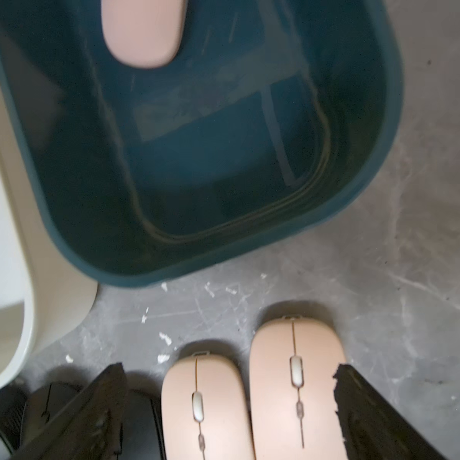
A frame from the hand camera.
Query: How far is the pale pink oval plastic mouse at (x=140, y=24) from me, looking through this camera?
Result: 15.2 cm
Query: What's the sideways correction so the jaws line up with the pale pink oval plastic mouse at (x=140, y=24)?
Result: left 4.9 cm
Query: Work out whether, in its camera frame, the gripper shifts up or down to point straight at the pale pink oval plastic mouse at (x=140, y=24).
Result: up
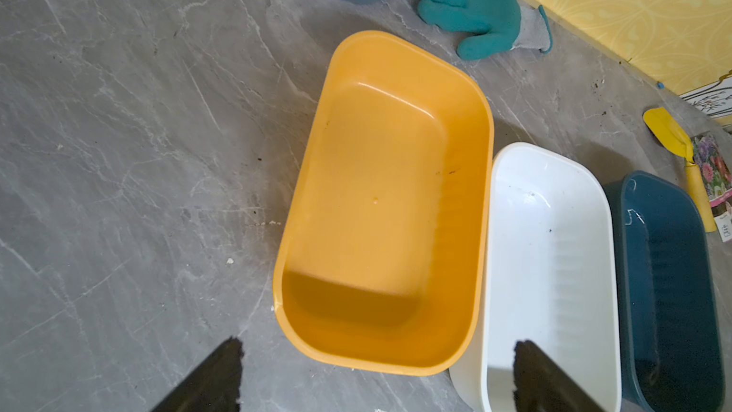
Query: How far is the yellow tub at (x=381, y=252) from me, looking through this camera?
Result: 30.0 cm
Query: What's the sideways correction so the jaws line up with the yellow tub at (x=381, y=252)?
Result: right 0.8 cm
